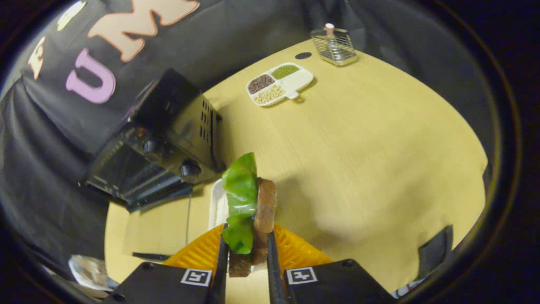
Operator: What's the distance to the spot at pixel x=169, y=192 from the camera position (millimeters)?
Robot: 314 millimeters.
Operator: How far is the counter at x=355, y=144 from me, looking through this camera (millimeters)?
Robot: 252 millimeters.
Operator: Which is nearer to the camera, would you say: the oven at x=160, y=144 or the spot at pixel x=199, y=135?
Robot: The oven at x=160, y=144.
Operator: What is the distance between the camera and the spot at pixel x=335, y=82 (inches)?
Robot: 14.0 inches.
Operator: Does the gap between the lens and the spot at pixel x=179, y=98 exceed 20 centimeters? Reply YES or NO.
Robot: YES.
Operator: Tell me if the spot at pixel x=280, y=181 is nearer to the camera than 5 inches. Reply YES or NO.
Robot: NO.
